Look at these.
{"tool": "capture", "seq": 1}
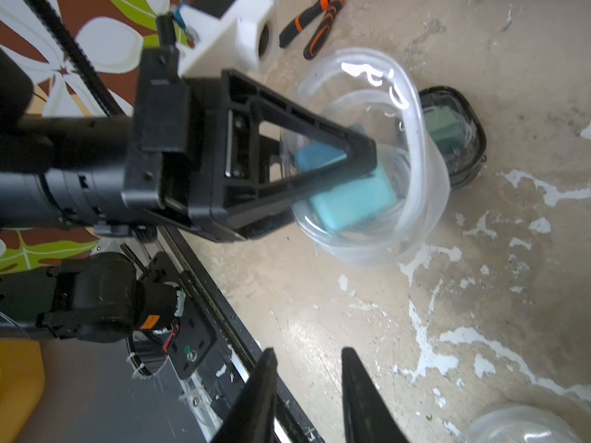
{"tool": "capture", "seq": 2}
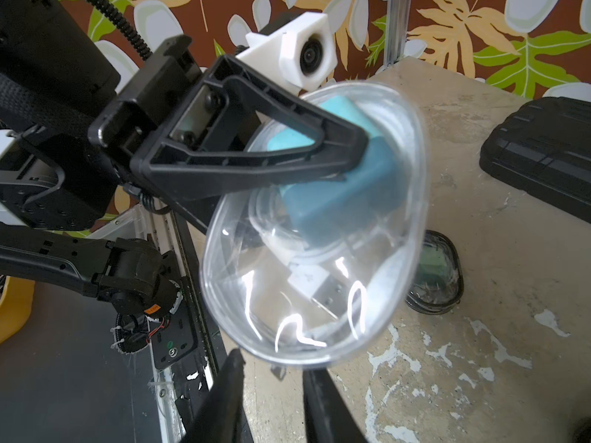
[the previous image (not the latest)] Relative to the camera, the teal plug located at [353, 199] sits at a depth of 12.6cm.
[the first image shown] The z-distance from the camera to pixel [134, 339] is 38.0cm.
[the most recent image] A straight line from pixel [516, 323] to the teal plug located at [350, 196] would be 37.4cm long.
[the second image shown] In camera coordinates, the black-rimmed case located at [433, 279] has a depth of 34.8cm.
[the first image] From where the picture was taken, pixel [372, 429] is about 5.9cm away.
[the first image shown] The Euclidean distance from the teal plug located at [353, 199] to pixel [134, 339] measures 40.7cm.
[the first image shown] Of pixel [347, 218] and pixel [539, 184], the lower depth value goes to pixel [347, 218].
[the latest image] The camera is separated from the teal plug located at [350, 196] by 8.4cm.
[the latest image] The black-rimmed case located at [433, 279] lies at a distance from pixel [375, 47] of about 63.0cm.
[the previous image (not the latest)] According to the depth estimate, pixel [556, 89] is 24.0cm from the camera.
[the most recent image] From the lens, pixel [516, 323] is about 33.4cm away.
